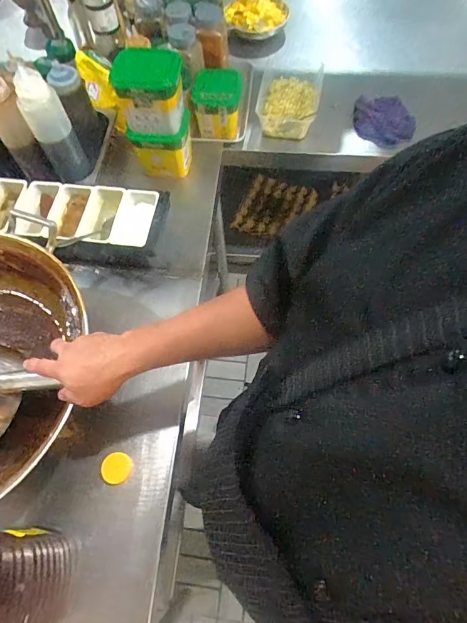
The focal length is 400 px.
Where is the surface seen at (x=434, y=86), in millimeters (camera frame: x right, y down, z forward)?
(551, -615, 1082)

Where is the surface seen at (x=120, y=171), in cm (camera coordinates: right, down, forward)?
(-30.9, -38.3, 107.8)

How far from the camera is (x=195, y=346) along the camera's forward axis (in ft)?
1.598

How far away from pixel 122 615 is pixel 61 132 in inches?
35.53

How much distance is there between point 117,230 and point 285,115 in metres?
0.560

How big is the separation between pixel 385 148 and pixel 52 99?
86.3 centimetres

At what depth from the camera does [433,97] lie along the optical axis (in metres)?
1.077

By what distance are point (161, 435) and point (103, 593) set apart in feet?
0.833

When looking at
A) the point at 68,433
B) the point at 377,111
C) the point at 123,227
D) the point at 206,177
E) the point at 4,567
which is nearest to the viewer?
the point at 4,567

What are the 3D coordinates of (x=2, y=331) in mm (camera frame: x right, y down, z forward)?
(-427, 37, 731)

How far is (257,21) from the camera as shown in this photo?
45.76 inches

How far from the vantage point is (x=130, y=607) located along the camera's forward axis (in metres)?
0.636

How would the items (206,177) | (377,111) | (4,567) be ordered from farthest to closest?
(206,177)
(377,111)
(4,567)

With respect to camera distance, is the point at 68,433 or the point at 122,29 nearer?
the point at 68,433

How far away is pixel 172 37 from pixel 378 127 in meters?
0.597

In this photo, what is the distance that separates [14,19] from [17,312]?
1252 millimetres

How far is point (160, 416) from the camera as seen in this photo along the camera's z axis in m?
0.722

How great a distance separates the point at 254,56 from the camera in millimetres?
1158

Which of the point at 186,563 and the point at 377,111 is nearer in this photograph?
the point at 377,111

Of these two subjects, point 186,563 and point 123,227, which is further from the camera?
point 186,563

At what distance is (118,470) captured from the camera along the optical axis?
67.0cm

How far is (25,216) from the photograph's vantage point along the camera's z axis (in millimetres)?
700

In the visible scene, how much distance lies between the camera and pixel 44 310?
721mm
